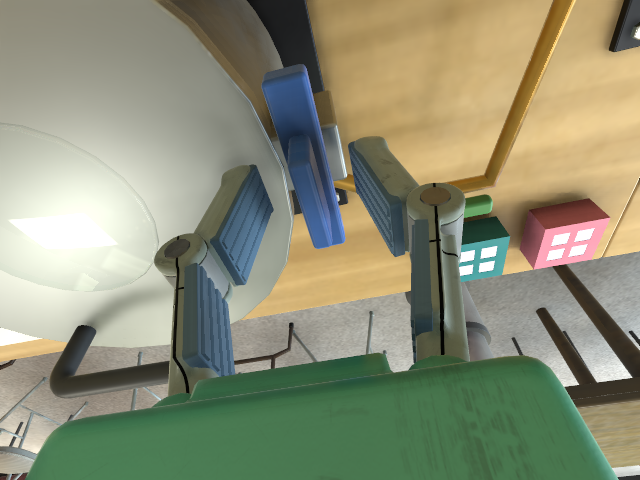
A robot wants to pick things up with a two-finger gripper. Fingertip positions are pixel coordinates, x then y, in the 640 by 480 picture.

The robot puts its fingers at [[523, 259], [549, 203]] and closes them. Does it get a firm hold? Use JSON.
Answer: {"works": true}

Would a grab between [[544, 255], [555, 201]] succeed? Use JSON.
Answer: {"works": true}

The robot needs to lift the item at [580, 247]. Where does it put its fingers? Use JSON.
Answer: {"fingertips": [[517, 238], [602, 201]]}

